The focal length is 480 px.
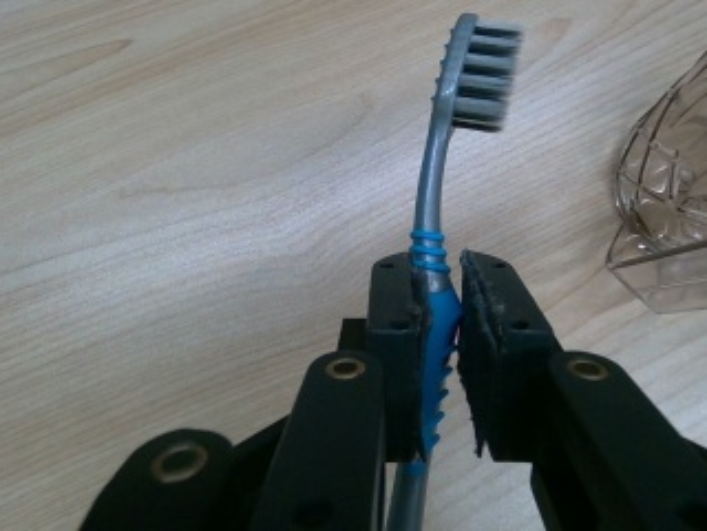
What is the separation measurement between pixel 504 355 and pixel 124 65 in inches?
7.15

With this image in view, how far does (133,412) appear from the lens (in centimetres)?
16.0

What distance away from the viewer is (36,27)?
19.0 centimetres

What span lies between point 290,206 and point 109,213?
0.06 metres

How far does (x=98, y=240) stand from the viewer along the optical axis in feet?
0.56

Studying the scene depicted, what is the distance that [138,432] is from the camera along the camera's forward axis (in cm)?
15.8

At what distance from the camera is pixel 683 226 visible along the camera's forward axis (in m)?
0.12

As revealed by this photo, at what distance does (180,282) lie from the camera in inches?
6.65

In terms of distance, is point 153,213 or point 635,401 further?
point 153,213

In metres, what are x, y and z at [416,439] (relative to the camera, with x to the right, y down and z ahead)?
(0.011, 0.030, 0.081)

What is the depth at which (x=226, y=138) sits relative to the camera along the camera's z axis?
181mm

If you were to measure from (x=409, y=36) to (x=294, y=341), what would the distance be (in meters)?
0.13

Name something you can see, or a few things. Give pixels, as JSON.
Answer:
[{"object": "grey toothbrush", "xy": [434, 209]}]

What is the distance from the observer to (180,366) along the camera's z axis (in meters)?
0.16

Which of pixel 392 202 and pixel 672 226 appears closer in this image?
pixel 672 226

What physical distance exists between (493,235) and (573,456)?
122 millimetres

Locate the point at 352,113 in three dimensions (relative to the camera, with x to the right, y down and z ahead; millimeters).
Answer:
(0, -58, 183)

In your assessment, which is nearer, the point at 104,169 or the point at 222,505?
the point at 222,505
